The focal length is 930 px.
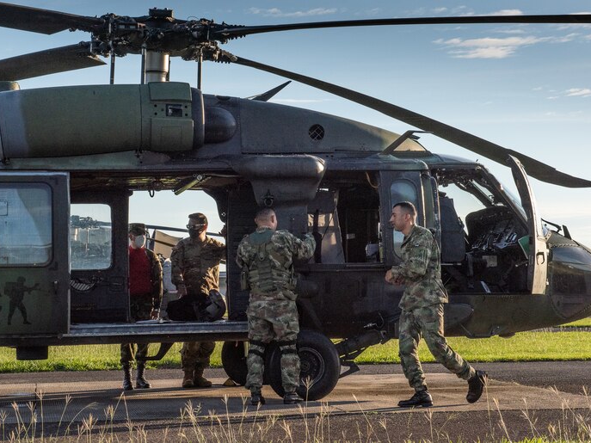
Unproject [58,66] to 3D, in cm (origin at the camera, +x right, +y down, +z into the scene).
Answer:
(-255, -167, 997)

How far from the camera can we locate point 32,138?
9.61 metres

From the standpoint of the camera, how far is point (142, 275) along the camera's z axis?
38.4 feet

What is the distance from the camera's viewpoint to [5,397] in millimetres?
10410

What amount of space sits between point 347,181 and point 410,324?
94.2 inches

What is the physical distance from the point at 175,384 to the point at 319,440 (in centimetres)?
537

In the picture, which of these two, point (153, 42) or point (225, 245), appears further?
point (225, 245)

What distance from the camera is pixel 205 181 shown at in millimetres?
10803

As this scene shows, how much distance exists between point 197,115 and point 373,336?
3.13 metres

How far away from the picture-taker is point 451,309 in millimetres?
10417

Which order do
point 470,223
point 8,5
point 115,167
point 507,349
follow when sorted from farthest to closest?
point 507,349 → point 470,223 → point 115,167 → point 8,5

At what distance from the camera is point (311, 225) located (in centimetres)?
1065

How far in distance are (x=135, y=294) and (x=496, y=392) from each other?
4578 mm

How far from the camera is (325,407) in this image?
908cm

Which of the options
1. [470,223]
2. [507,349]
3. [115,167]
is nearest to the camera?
[115,167]

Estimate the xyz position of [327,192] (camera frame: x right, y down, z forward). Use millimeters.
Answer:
(376, -346, 10985)

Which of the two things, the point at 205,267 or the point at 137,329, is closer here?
the point at 137,329

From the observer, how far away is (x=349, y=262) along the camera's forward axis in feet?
37.8

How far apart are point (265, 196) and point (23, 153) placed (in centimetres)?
259

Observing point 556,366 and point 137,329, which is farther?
point 556,366

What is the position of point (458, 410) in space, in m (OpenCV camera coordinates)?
(1.55, 1.81, 8.91)

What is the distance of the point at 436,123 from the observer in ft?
33.7

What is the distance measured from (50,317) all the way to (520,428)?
4746mm
